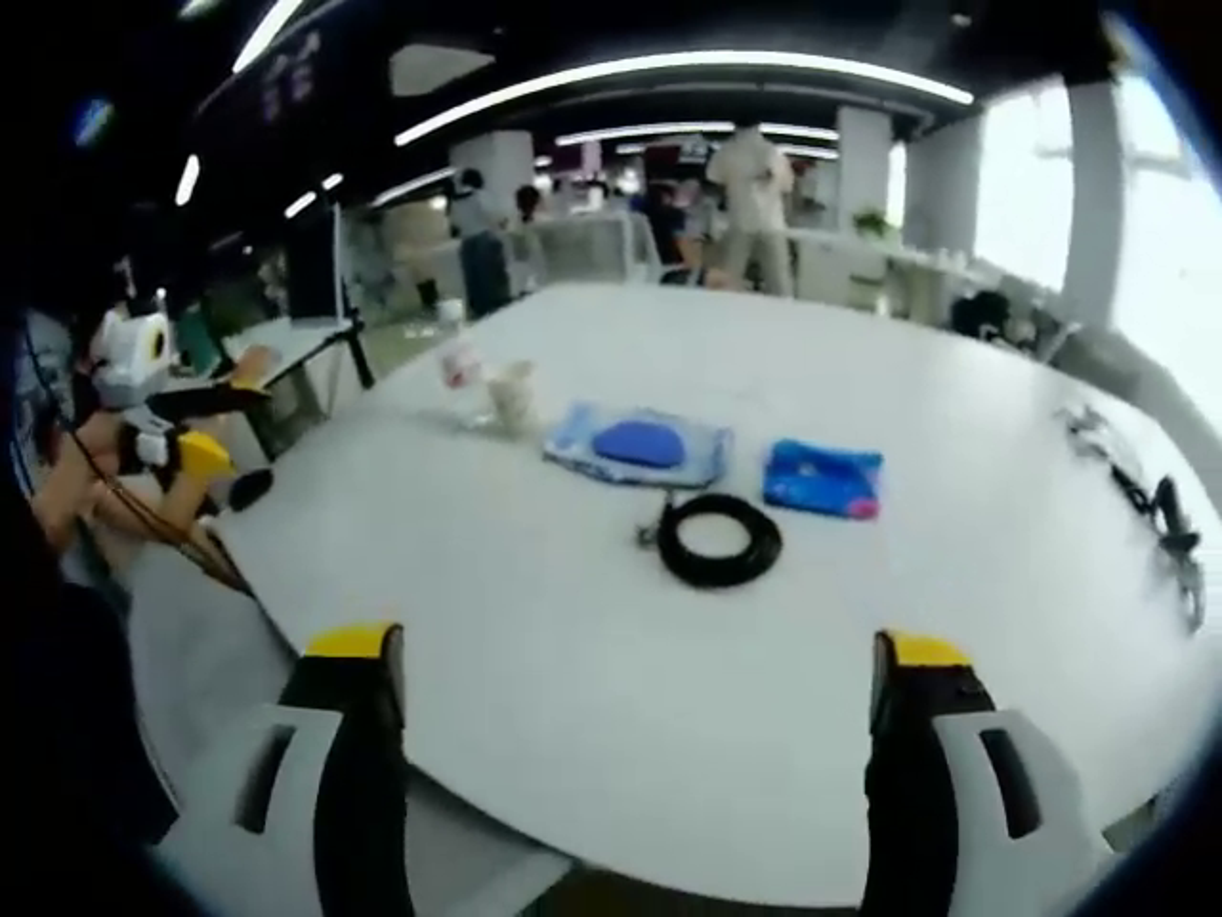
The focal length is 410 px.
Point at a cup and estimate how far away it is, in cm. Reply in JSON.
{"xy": [510, 392], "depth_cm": 47.8}
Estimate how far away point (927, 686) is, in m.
0.062
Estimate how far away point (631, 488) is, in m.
0.423
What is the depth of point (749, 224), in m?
2.235
